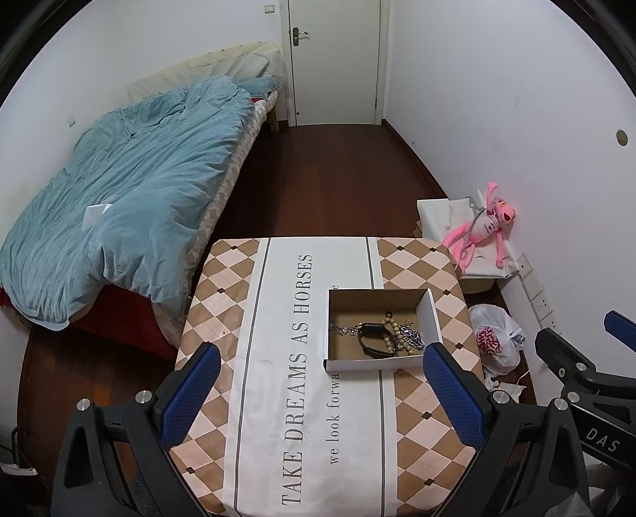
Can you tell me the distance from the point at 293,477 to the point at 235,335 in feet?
0.88

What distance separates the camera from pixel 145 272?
415mm

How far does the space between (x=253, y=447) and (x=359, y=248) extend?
0.45 meters

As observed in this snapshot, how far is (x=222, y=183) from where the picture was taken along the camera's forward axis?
77.1 centimetres

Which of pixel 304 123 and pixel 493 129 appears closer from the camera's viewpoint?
pixel 493 129

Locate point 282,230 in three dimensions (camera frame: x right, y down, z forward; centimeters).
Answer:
(-17.7, -14.3, 124.9)

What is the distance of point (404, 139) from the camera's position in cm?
182.5

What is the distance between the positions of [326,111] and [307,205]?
139.5cm

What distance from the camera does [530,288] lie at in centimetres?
67.3

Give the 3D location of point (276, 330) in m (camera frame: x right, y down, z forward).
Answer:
(-0.074, 0.129, 0.431)

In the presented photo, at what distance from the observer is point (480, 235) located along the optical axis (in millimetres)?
850

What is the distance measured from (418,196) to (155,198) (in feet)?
4.63

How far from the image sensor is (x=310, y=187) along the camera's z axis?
1498 mm

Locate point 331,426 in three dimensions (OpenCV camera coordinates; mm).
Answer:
(20, 256, 319)

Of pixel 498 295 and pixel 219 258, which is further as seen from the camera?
pixel 498 295

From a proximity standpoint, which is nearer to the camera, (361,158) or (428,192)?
(428,192)

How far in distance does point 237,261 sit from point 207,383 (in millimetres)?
469

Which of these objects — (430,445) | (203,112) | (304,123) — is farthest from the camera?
(304,123)

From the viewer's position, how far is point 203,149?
698mm

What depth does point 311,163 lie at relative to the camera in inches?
66.94

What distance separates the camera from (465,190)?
1091 mm

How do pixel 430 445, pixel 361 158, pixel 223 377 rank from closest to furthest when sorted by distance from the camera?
pixel 430 445, pixel 223 377, pixel 361 158

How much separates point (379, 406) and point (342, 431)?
0.07m
